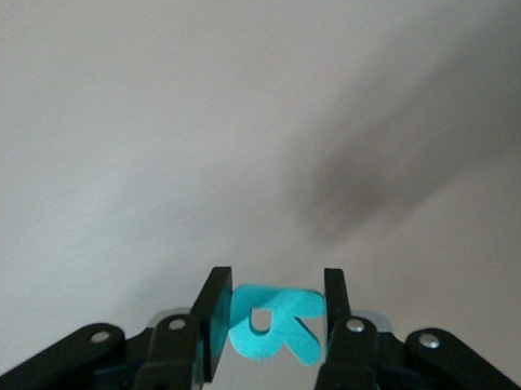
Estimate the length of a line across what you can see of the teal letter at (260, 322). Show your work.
True size ≈ 2.6 cm
Edge pixels: (230, 319), (305, 327)
Size in pixels = √((305 − 230)² + (327 − 319)²) = 75 px
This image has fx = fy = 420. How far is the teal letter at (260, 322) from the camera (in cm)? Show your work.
Depth = focal length × true size ÷ size in pixels = 420 × 2.6 ÷ 75 = 14.6 cm
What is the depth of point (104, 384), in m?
0.104
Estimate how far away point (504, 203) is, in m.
0.208
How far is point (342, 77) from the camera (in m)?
0.202
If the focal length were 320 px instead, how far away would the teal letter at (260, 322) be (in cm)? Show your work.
Depth = focal length × true size ÷ size in pixels = 320 × 2.6 ÷ 75 = 11.1 cm
